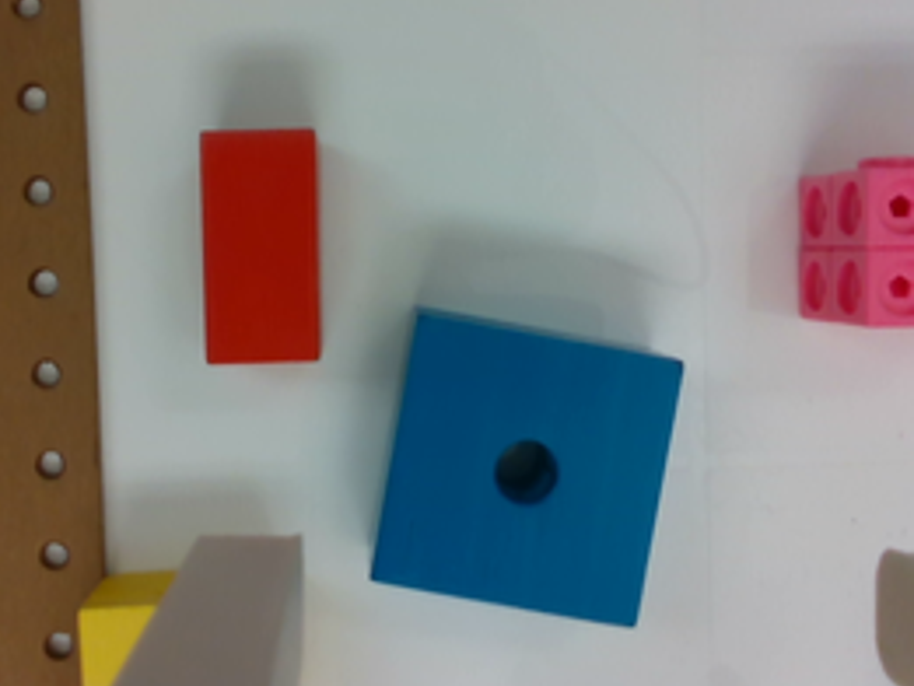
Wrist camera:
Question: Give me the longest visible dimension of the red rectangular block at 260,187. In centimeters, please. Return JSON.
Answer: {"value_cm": 5.7}

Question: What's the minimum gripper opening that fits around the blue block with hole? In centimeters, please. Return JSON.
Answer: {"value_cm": 6.6}

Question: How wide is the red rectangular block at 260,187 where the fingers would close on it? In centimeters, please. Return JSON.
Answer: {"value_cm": 2.8}

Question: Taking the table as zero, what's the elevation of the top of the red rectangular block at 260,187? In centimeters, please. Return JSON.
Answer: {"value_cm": 2.9}

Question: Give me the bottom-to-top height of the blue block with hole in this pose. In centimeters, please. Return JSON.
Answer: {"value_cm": 2.9}

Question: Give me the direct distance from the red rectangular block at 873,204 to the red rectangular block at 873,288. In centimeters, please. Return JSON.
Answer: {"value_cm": 2.0}

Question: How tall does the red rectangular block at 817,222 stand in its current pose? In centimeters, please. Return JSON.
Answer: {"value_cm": 1.8}

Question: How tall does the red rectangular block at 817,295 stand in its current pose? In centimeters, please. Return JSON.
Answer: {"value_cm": 1.8}

